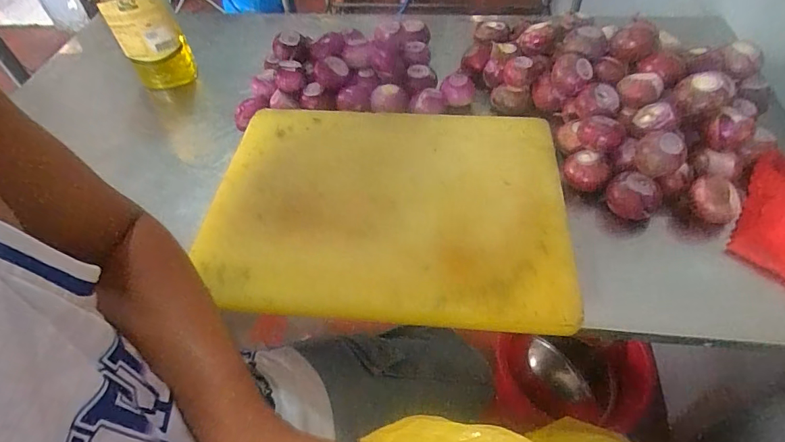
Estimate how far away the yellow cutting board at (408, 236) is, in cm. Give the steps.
Edge pixels: (188, 253), (578, 277)
Physical size: about 45.0 cm
Apparent size = sqrt((578 - 188)^2 + (277 - 253)^2) = 391 px
Focal length: about 450 px
Distance from the camera = focal length * physical size / apparent size = 450 * 45.0 / 391 = 51.8 cm
